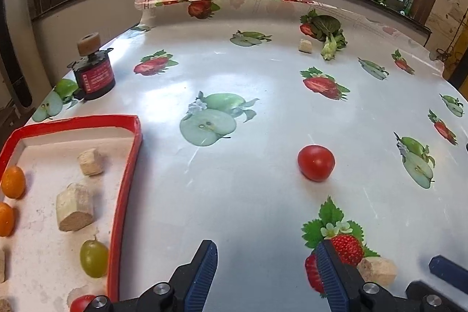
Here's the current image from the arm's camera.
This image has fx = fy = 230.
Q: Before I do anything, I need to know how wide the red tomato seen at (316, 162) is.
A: Probably around 33mm.
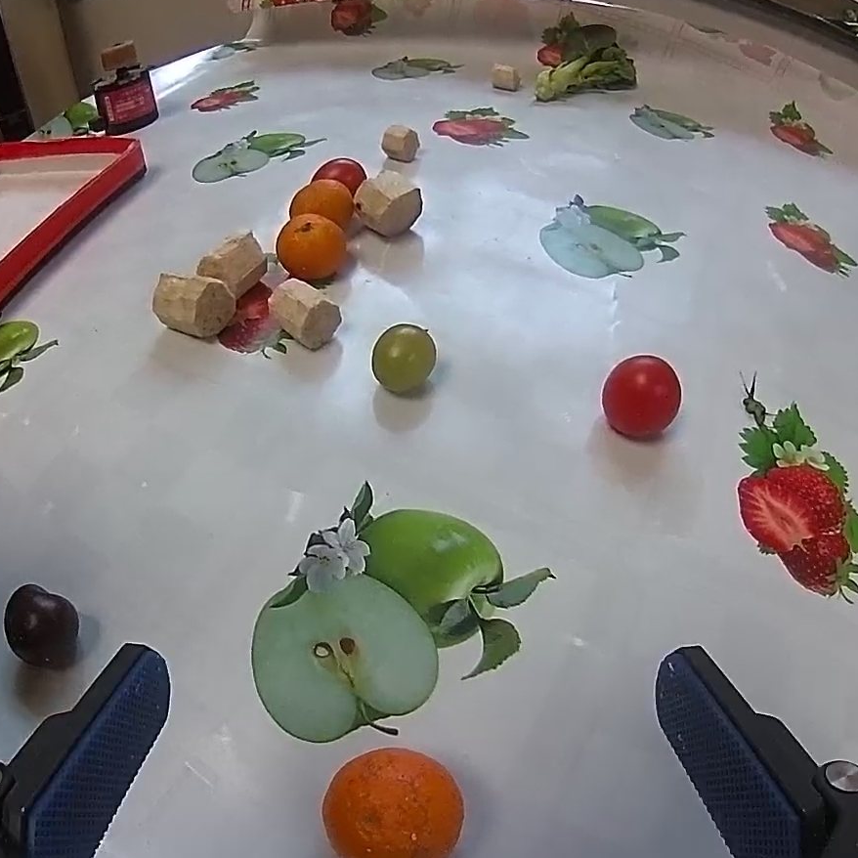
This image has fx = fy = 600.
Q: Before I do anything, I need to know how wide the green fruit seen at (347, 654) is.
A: Probably around 57mm.
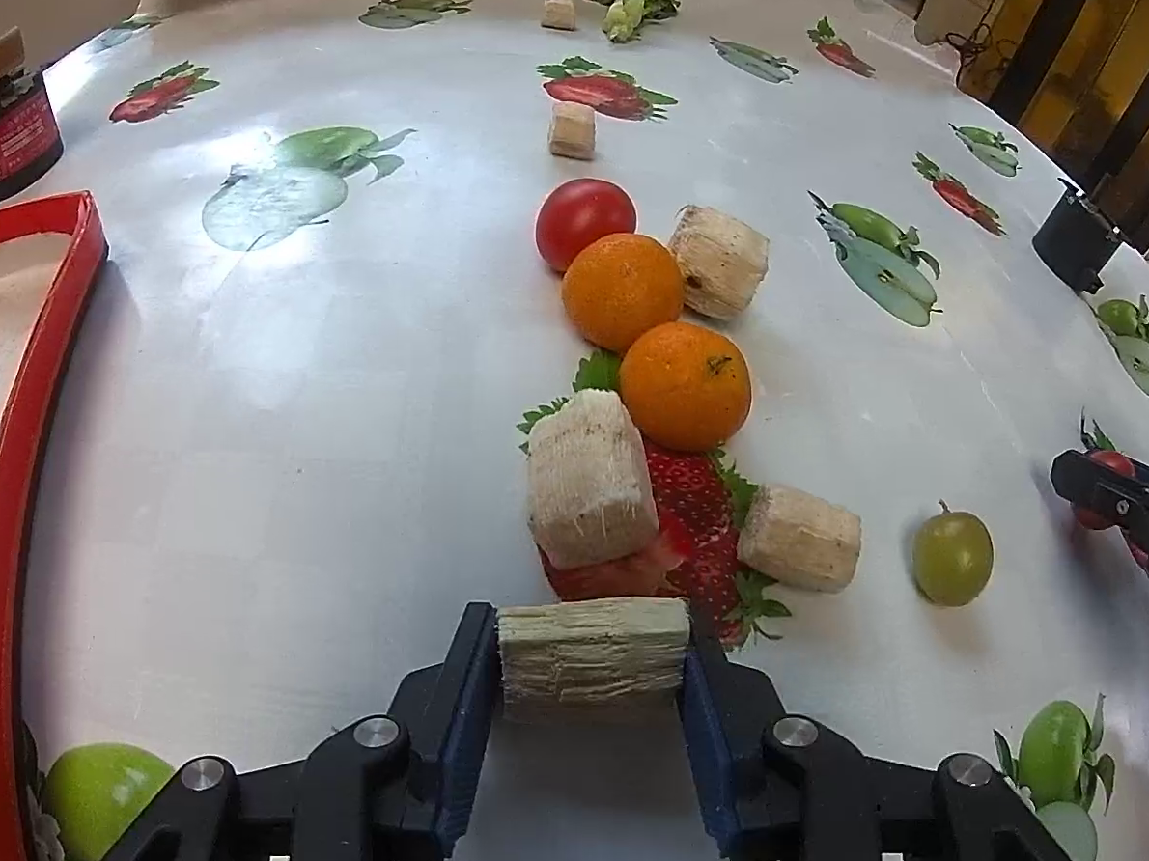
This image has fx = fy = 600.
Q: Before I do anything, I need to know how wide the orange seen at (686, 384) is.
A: Probably around 34mm.
